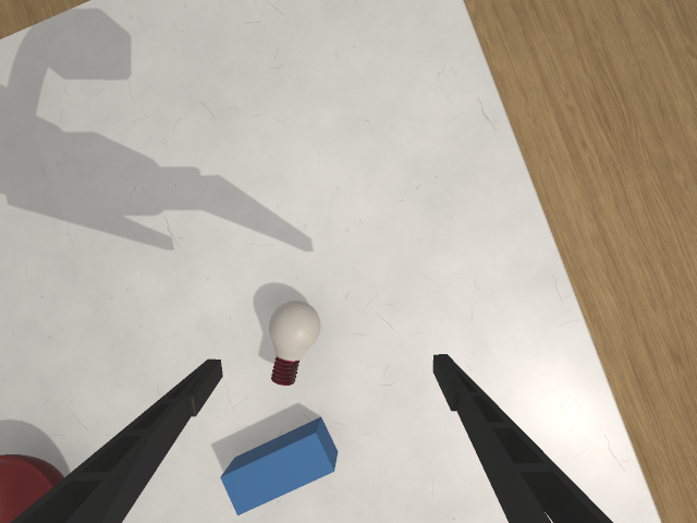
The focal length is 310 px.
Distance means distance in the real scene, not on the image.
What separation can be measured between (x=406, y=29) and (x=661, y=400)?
1.405 m

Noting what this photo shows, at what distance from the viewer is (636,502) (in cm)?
20.9

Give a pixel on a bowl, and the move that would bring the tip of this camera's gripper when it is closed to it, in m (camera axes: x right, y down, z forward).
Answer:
[23, 483], offset (-0.241, 0.128, 0.113)

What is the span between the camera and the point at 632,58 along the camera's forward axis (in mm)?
1046

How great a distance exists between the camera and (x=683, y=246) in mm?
1022

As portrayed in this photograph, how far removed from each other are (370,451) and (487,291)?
14.1 centimetres

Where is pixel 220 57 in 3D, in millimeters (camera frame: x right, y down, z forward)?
(-98, -156, 238)

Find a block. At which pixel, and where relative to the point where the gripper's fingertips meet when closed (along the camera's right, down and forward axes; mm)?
(280,466), offset (-37, 94, 80)

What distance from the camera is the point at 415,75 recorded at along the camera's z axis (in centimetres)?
22.6

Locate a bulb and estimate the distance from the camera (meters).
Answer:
(292, 338), 0.195 meters

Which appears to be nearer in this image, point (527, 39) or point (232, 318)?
point (232, 318)

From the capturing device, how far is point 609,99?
104.9 centimetres

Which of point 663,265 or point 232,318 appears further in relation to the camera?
point 663,265

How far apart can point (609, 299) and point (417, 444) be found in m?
1.156

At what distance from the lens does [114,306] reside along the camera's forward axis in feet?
0.789

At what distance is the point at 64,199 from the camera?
245mm

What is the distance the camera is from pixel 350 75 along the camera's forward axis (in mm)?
230

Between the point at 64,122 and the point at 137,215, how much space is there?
0.097 m

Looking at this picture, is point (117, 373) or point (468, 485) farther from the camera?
point (117, 373)

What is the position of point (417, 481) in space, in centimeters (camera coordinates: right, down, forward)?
(4.9, 15.5, 22.0)
